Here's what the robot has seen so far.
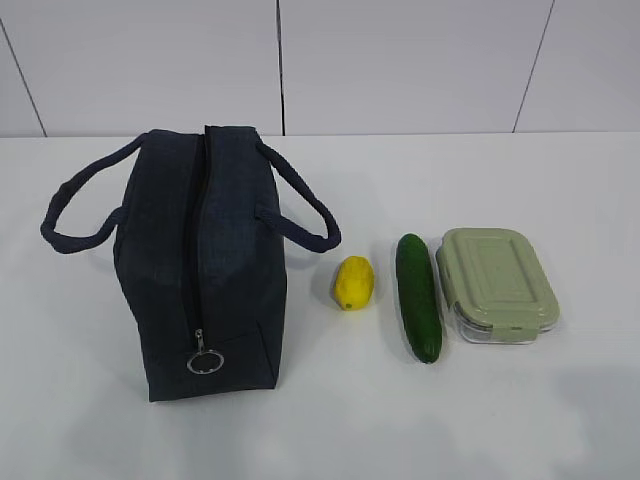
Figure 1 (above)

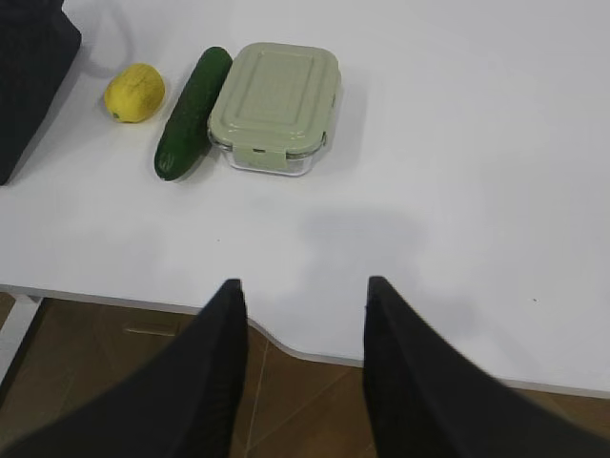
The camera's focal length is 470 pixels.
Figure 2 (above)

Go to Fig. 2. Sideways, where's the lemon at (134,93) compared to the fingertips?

To line the gripper up with the lemon at (134,93), it needs to move 158 mm to the left.

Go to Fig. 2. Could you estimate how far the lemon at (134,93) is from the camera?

The camera is separated from the lemon at (134,93) by 462 mm.

